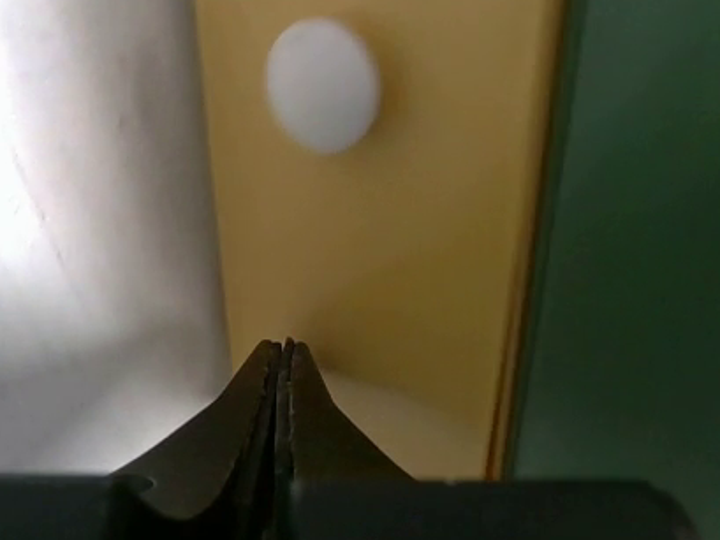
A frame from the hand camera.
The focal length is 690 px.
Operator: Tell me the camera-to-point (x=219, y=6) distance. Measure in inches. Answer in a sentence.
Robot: The camera sees point (x=219, y=6) at a depth of 4.7 inches.
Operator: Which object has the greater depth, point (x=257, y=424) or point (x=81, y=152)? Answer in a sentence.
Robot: Of point (x=257, y=424) and point (x=81, y=152), the one with the larger depth is point (x=81, y=152).
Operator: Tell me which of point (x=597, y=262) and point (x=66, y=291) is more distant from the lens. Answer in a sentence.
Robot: Out of point (x=597, y=262) and point (x=66, y=291), the one further from the camera is point (x=66, y=291).
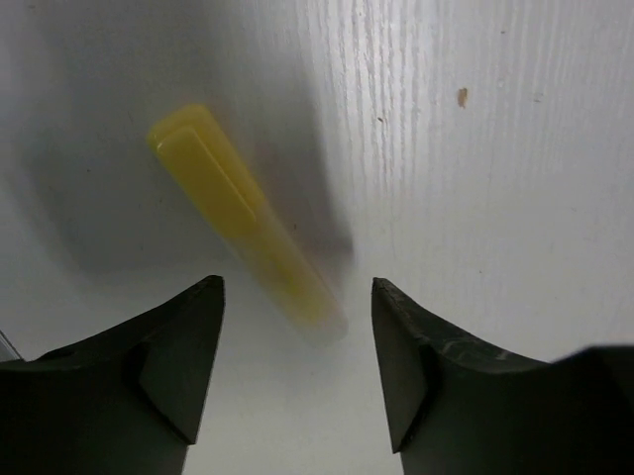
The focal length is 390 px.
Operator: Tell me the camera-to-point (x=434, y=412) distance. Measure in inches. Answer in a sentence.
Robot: The camera sees point (x=434, y=412) at a depth of 2.8 inches.
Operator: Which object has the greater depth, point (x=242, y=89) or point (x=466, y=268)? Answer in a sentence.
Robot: Of point (x=242, y=89) and point (x=466, y=268), the one with the larger depth is point (x=466, y=268).
